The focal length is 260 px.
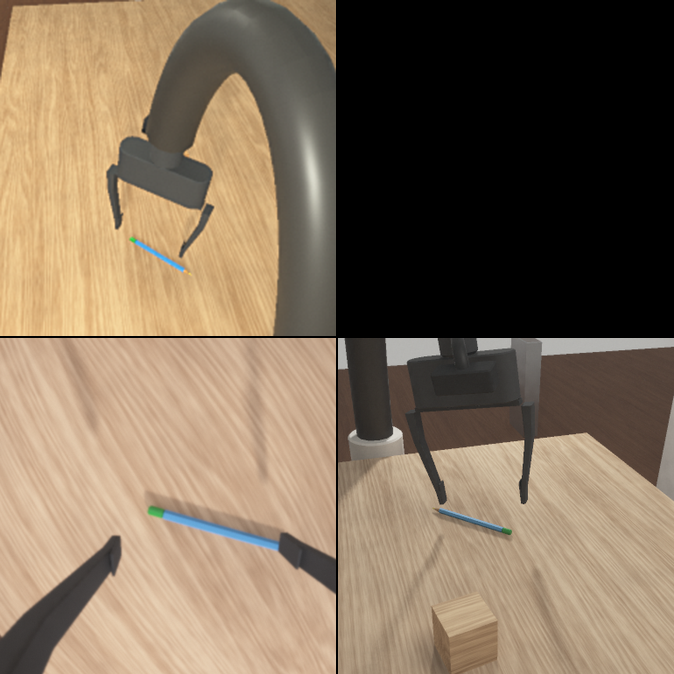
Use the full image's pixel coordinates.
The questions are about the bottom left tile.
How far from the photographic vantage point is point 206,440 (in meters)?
0.181

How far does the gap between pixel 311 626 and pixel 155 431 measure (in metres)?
0.211

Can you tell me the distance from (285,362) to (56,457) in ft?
0.634

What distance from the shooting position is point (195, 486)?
0.188 metres

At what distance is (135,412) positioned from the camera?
0.604 ft

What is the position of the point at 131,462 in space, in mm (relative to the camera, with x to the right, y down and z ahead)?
(-27, -32, 191)

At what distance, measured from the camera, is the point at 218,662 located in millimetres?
212

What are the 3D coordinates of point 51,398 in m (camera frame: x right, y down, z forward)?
(-0.096, -0.088, 0.191)

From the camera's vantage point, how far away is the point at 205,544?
7.65 inches

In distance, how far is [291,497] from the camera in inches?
7.06

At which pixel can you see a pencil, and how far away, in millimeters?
[212, 527], 185 millimeters

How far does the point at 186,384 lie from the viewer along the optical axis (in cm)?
17.6

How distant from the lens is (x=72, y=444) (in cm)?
19.5
